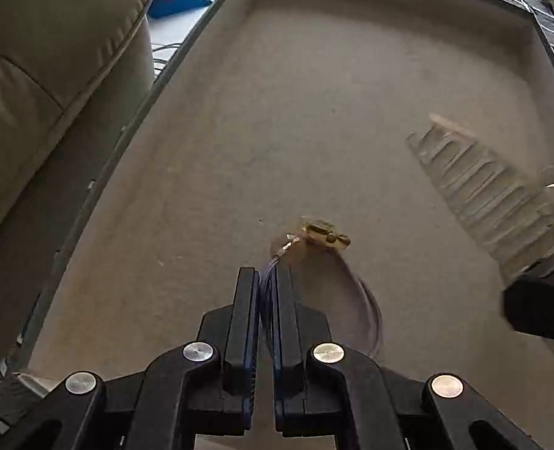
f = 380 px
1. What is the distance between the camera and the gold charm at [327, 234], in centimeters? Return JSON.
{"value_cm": 13.9}
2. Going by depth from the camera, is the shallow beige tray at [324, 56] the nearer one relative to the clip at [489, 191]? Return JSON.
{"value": false}
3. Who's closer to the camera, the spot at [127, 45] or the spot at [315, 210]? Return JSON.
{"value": "spot at [315, 210]"}
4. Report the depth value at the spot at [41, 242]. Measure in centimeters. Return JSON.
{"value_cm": 39.7}
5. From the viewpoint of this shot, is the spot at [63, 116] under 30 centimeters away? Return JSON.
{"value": false}
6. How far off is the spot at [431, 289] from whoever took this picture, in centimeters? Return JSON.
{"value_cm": 14.2}
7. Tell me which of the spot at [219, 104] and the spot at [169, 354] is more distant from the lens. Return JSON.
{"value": "spot at [219, 104]"}
